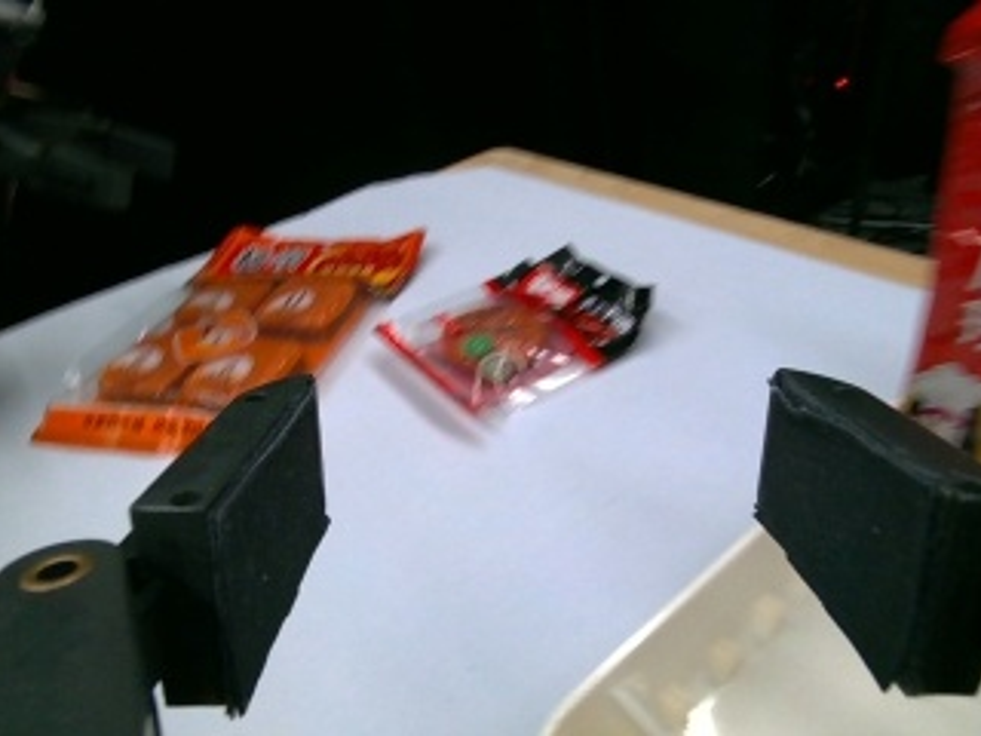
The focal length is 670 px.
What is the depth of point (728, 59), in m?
1.522
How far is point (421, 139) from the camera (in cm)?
138.8
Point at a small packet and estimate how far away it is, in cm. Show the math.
Location: (513, 338)
Opposite edges: (426, 375), (638, 286)
Size in the image = sqrt((638 - 426)^2 + (375 - 286)^2) = 230 px
True size: about 14.5 cm
Distance = focal length * true size / size in the image = 670 * 14.5 / 230 = 42.2 cm
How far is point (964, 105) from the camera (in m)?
0.193
